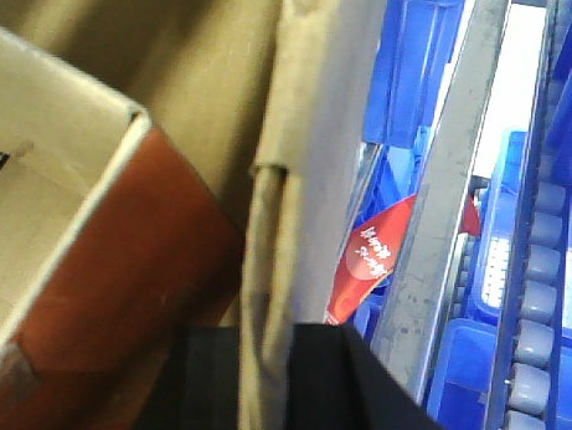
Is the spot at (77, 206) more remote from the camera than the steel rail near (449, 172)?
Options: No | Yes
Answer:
No
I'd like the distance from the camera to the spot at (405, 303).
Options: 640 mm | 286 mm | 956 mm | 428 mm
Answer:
428 mm
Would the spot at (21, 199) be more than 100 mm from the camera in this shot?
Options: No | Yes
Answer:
Yes
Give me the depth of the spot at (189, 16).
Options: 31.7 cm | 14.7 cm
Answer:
31.7 cm
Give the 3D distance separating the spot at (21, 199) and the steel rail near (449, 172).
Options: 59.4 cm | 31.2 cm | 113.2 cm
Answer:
31.2 cm
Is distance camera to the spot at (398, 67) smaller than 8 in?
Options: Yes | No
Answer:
No
